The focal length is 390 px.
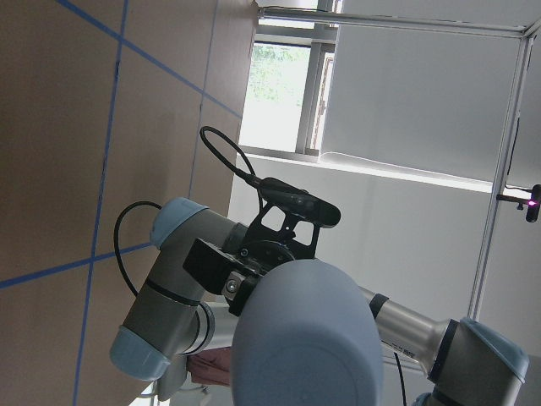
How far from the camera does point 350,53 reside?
95.86 inches

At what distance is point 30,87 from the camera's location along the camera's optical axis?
1.706 ft

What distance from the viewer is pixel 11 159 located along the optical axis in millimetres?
511

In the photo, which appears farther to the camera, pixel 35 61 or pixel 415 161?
pixel 415 161

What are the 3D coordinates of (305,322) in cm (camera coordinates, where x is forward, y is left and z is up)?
(22.0, -2.0, -6.6)

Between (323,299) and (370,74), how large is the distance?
7.927 ft

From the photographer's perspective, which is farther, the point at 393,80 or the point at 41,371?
the point at 393,80

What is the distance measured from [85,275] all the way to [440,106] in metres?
2.245

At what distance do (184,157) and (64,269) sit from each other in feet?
1.509

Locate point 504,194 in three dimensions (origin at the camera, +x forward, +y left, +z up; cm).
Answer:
(132.4, -79.0, 3.6)

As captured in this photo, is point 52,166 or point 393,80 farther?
point 393,80

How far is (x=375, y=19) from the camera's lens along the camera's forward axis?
133.6cm

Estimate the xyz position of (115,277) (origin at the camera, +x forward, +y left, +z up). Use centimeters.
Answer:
(80.2, 31.7, -14.8)

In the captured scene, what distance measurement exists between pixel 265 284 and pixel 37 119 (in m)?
0.453

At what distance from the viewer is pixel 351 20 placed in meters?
1.351

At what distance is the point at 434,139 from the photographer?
2371 mm

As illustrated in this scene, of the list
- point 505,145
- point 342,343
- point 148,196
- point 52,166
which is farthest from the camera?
point 505,145

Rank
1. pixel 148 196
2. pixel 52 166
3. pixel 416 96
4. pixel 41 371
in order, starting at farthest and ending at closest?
pixel 416 96 > pixel 148 196 > pixel 41 371 > pixel 52 166

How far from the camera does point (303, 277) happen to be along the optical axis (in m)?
0.256

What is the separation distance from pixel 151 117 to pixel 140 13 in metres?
0.201

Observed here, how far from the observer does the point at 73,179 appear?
63.4 cm

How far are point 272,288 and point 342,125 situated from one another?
7.651 ft

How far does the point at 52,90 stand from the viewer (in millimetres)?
558
